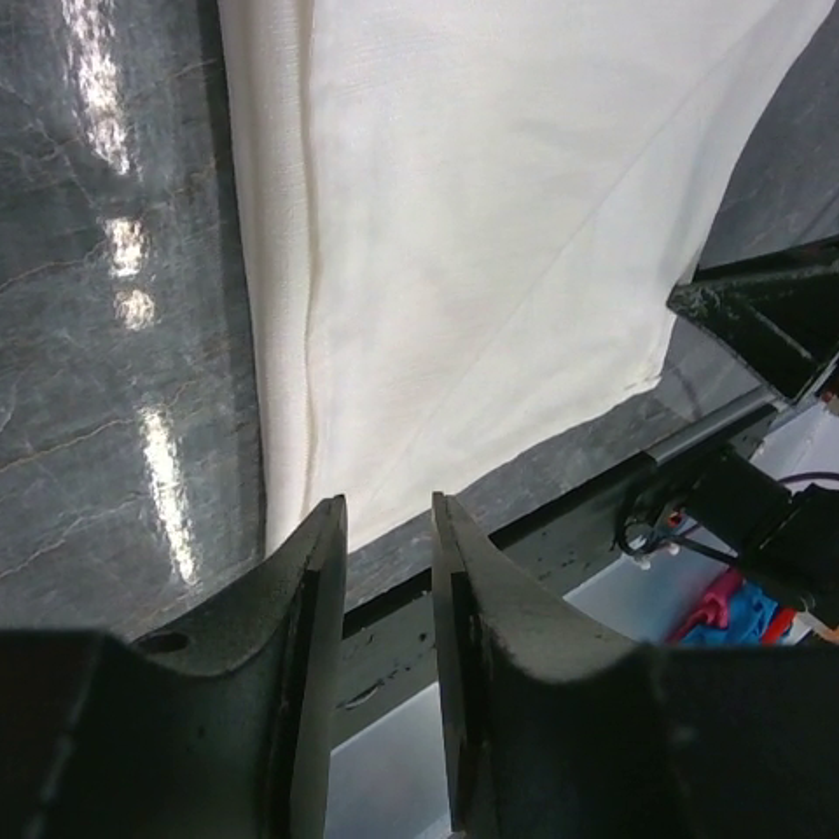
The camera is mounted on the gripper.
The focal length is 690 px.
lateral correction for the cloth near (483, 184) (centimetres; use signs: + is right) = 3.1
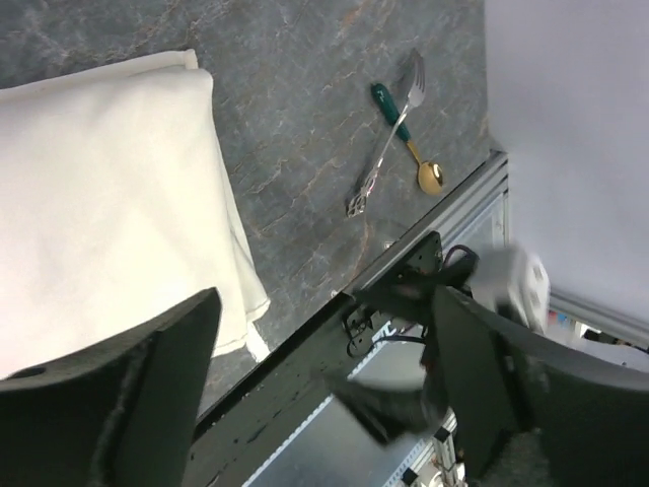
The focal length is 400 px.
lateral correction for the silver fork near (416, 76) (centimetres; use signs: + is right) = 9.9
